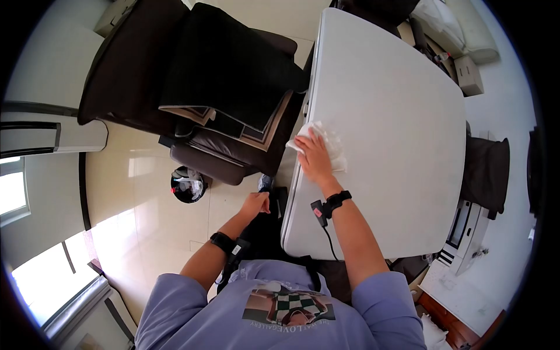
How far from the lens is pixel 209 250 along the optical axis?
0.368 m

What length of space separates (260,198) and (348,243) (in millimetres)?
262

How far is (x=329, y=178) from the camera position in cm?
45.0

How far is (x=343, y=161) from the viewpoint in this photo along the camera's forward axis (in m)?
0.487

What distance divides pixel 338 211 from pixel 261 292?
0.815 ft

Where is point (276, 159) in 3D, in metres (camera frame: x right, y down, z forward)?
(0.037, -0.064, 0.834)

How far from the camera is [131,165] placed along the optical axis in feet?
6.982

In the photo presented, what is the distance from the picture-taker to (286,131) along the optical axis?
31.89 inches

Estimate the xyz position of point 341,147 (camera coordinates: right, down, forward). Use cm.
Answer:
(21.6, -7.5, 49.1)

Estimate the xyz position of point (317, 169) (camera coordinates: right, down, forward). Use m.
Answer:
(0.129, -0.009, 0.460)

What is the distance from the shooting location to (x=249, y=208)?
460mm

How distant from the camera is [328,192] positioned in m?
0.444

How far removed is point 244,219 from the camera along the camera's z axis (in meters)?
0.442

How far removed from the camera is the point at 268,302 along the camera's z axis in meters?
0.218

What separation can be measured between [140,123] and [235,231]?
1.633 ft

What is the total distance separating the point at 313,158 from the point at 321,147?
5.0cm
